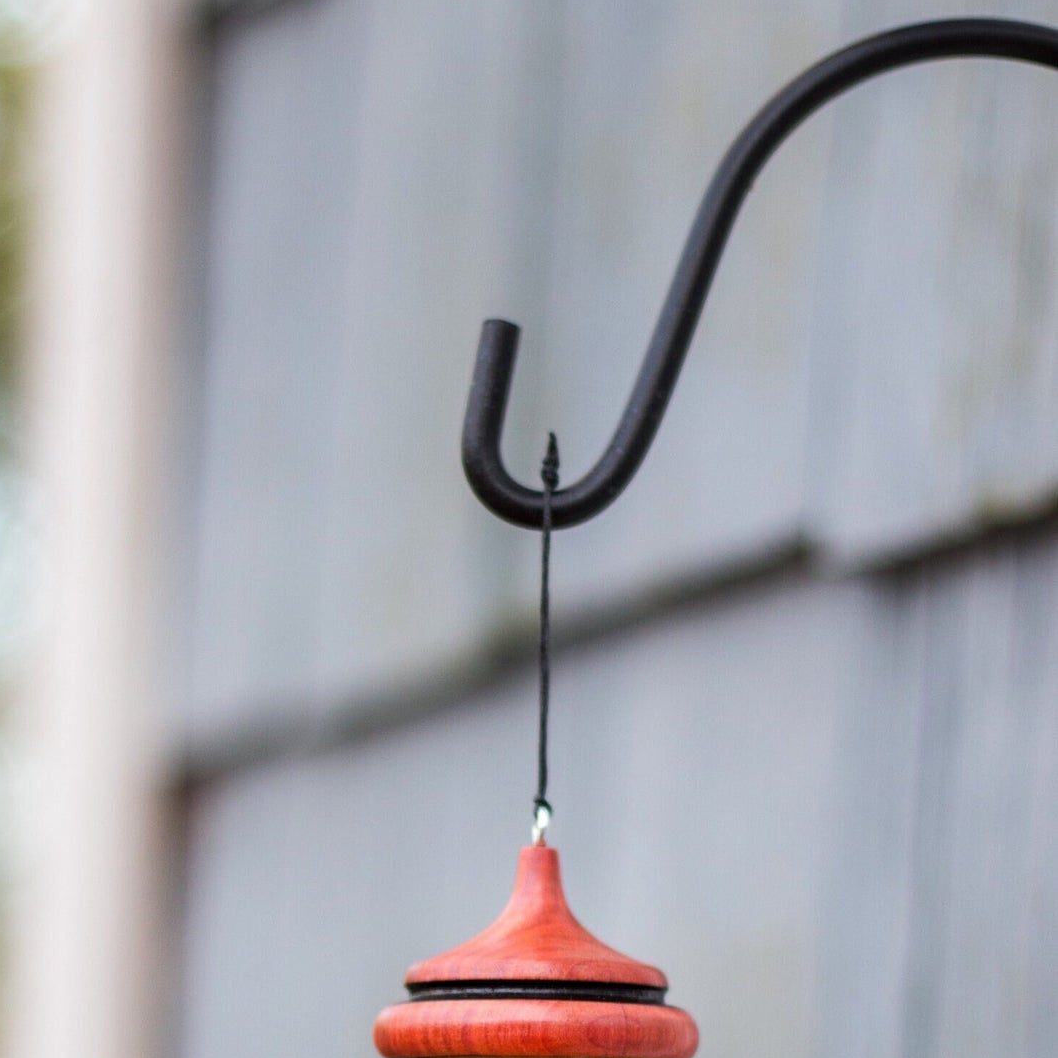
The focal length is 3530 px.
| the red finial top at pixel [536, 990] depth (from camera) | 69.2cm |
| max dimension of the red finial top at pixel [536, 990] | 5.9cm |
